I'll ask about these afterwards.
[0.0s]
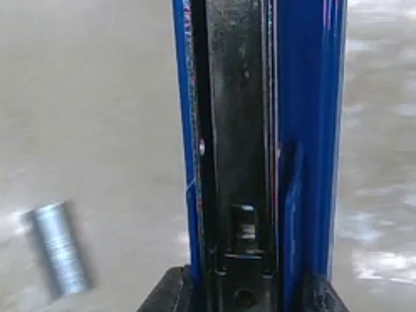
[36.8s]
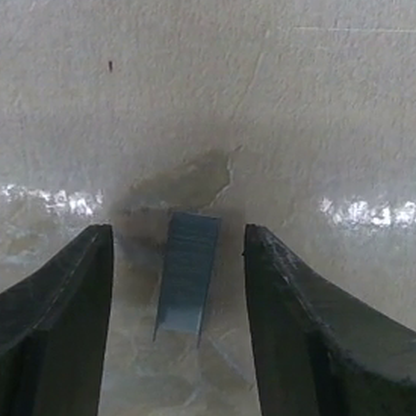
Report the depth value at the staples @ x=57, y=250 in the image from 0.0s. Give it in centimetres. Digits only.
25.2
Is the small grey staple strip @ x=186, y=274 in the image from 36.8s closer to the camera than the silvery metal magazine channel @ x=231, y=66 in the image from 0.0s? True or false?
False.
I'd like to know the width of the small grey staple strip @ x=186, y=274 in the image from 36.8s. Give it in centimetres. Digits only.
1.3
